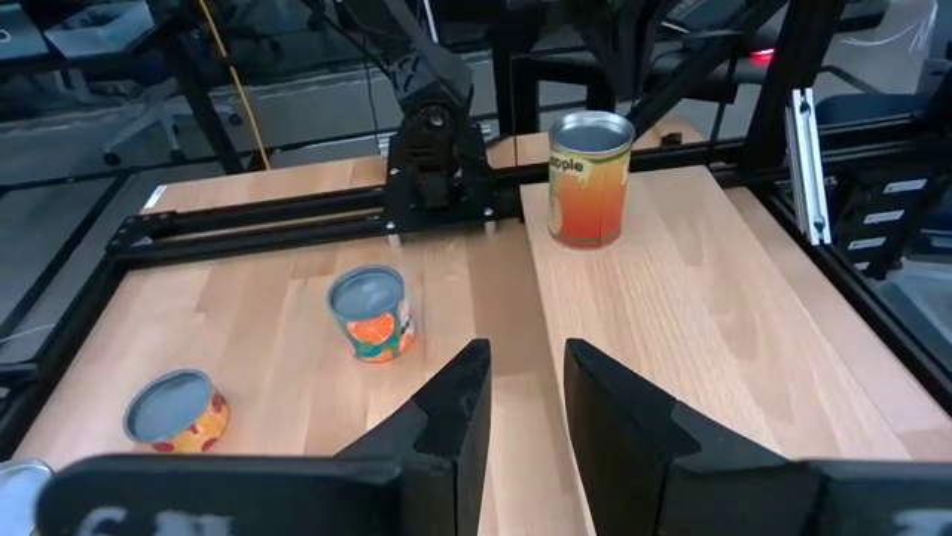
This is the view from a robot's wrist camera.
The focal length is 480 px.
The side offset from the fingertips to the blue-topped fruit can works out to 103 mm left.
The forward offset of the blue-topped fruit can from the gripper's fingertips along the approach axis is 267 mm.
